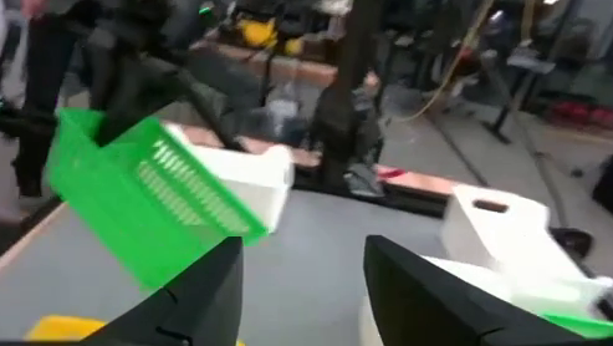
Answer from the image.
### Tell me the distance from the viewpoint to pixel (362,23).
It's about 56.1 centimetres away.

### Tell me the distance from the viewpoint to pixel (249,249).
It's about 50.4 centimetres away.

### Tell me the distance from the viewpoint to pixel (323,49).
It's about 164.8 centimetres away.

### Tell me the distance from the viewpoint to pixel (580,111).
It's about 438.7 centimetres away.

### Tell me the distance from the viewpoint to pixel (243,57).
It's about 154.1 centimetres away.

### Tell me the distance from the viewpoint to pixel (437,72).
It's about 408.0 centimetres away.

